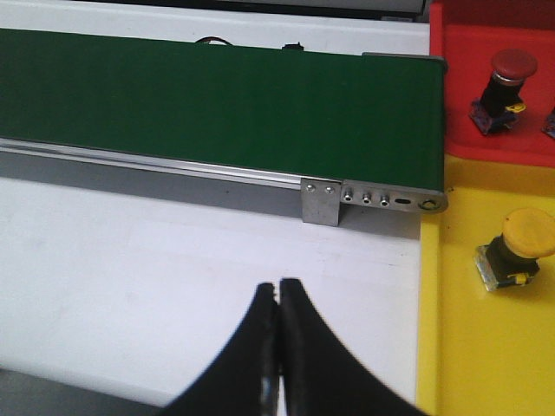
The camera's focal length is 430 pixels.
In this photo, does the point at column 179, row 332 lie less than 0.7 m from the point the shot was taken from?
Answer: Yep.
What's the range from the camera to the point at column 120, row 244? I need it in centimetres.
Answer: About 40.2 cm.
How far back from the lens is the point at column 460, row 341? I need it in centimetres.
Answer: About 32.9 cm.
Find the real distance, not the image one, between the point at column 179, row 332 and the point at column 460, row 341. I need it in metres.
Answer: About 0.221 m.
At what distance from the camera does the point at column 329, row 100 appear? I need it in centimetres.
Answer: About 38.4 cm.
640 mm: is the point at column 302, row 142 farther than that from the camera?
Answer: Nope.
